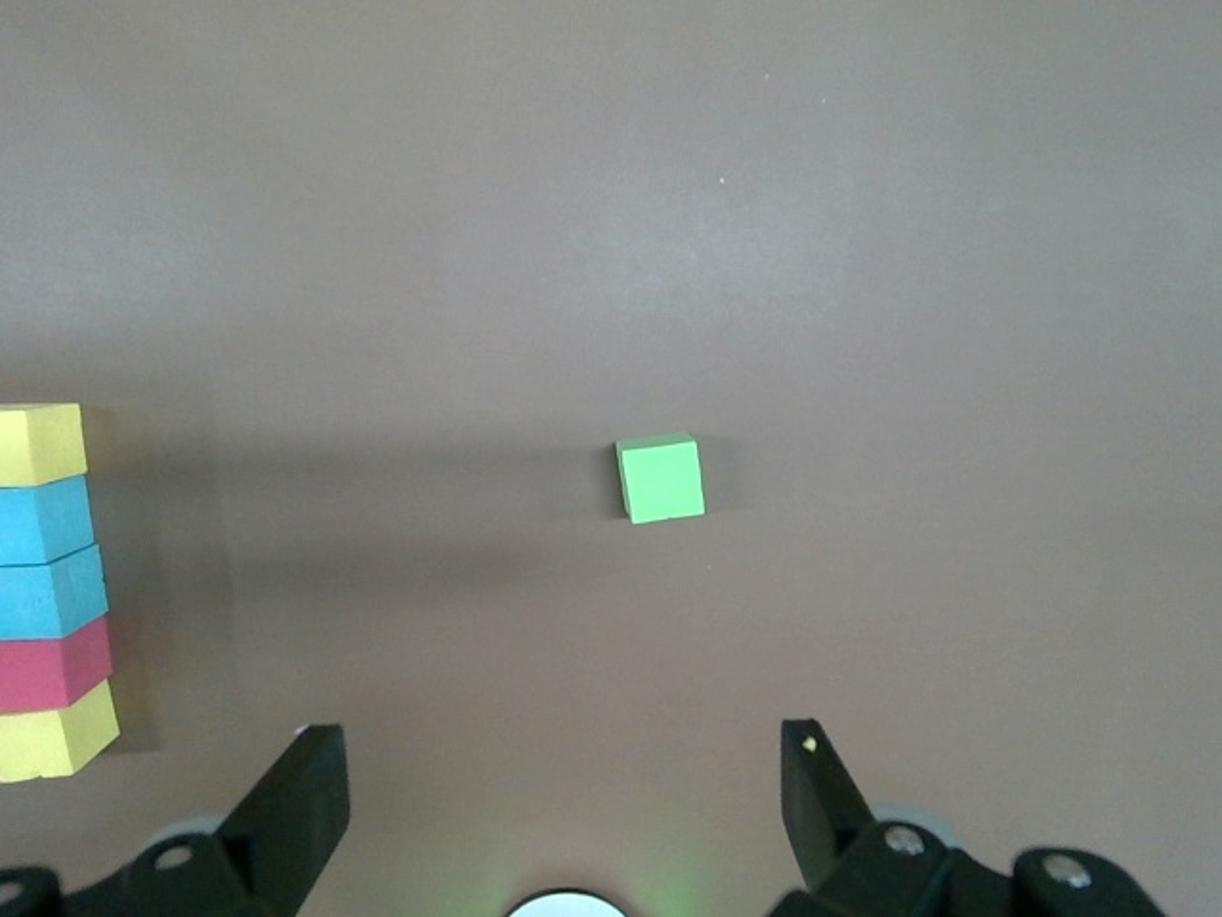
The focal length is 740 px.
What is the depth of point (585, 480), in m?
0.636
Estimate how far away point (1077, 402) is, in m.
0.639
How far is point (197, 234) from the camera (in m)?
0.588
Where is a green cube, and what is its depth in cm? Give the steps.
Location: (659, 467)
Opposite edges: (655, 436), (666, 519)
Span in pixels = √((666 − 655)² + (519 − 436)²) = 84 px
Actual span ≈ 6.6 cm
Depth = focal length × actual span ÷ span in pixels = 740 × 6.6 ÷ 84 = 58.1 cm
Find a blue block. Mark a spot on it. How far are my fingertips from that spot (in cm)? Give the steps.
Where the fingertips would meet: at (566, 730), depth ≈ 16.4 cm
Blue block: at (44, 520), depth ≈ 57.0 cm
Ahead = object depth − fingertip depth = 57.0 − 16.4 = 40.6 cm
Right of the fingertips ≈ -43.4 cm
Down from the fingertips ≈ -1.4 cm
Distance = √(ahead² + right² + down²) = √(40.6² + (-43.4)² + (-1.4)²) = 59.4 cm
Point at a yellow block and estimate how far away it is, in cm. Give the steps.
Location: (52, 744)
Opposite edges: (47, 711), (68, 775)
Span in pixels = √((68 − 47)² + (775 − 711)²) = 67 px
Actual span ≈ 5.6 cm
Depth = focal length × actual span ÷ span in pixels = 740 × 5.6 ÷ 67 = 61.9 cm
